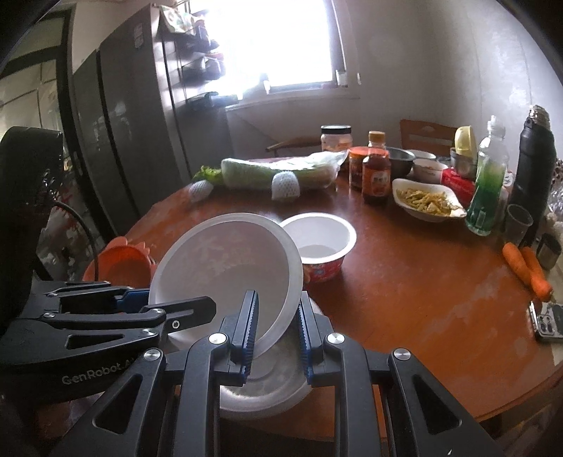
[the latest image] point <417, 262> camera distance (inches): 11
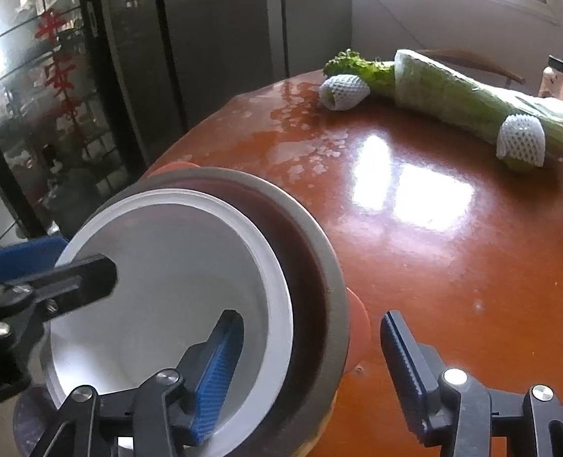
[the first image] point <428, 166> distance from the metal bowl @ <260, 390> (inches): 26
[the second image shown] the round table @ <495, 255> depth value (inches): 8
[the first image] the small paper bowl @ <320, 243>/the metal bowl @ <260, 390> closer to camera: metal bowl
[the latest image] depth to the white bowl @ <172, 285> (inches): 6
